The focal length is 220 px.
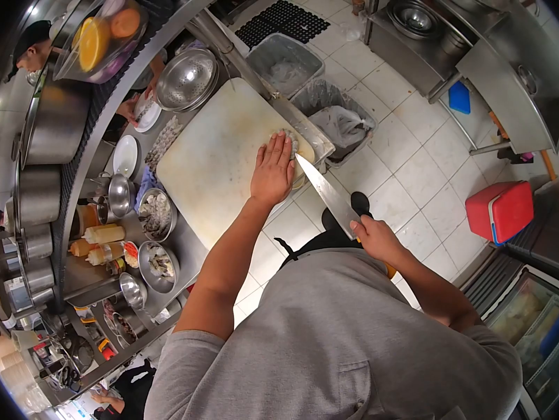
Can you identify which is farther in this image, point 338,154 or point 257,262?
point 257,262

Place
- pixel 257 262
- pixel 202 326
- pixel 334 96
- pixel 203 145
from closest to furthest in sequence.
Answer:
1. pixel 202 326
2. pixel 203 145
3. pixel 334 96
4. pixel 257 262

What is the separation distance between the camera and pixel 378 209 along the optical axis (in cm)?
124.9

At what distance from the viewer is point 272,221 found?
1394 millimetres

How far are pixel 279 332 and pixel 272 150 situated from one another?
37.2 centimetres

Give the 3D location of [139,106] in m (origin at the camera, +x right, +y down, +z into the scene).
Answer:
(-0.572, -0.417, 0.666)

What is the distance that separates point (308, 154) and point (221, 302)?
362 mm

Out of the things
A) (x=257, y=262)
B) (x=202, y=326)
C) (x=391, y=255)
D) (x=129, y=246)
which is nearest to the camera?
(x=202, y=326)

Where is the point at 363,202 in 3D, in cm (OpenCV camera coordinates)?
(51.7, -4.5, 126.9)

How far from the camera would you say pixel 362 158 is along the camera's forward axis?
1.25 m

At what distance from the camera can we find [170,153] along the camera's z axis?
585mm

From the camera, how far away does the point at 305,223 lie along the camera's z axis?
1.36 metres

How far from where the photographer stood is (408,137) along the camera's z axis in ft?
3.73

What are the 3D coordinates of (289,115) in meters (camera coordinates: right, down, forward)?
(0.024, -0.253, 0.541)

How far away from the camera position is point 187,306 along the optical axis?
287 millimetres

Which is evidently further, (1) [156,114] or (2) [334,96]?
(2) [334,96]

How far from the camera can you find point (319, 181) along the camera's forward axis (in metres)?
0.48

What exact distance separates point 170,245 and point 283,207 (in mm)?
816

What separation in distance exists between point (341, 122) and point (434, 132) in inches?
28.99

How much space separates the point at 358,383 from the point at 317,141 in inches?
20.21

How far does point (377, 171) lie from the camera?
1232 mm

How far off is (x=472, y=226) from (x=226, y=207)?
1.60 metres
